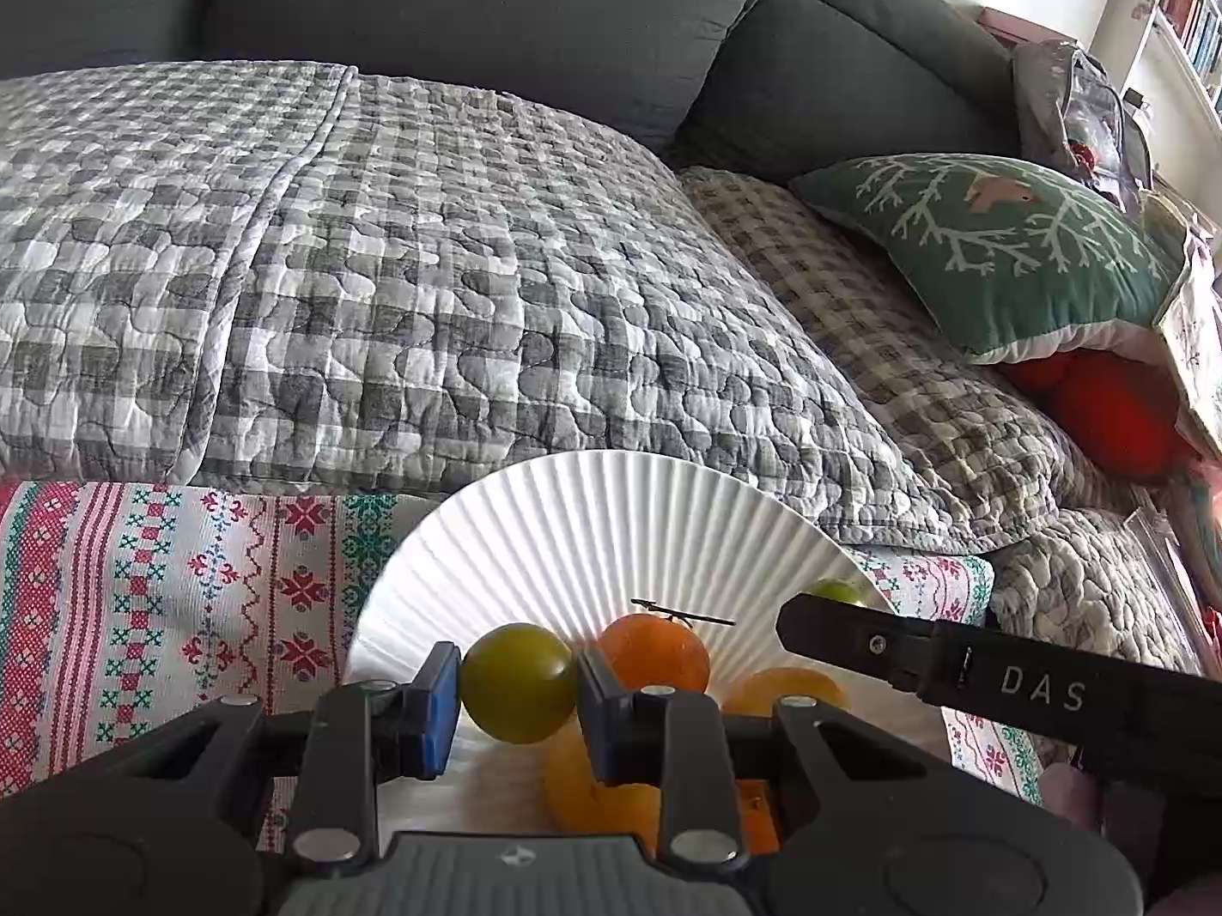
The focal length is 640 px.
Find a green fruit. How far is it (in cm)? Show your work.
Pixel: (519, 685)
Edge pixels: (518, 623), (518, 743)
Size in the image = 743 − 623 = 120 px
True size ≈ 2.8 cm
Depth = focal length × true size ÷ size in the image = 640 × 2.8 ÷ 120 = 14.9 cm
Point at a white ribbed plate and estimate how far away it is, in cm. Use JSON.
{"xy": [557, 542], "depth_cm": 22.0}
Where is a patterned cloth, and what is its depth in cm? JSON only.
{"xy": [27, 627], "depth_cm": 16.5}
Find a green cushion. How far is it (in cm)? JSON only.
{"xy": [1024, 263], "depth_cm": 33.2}
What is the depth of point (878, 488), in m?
0.286
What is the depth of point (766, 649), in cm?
22.8
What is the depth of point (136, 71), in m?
0.418
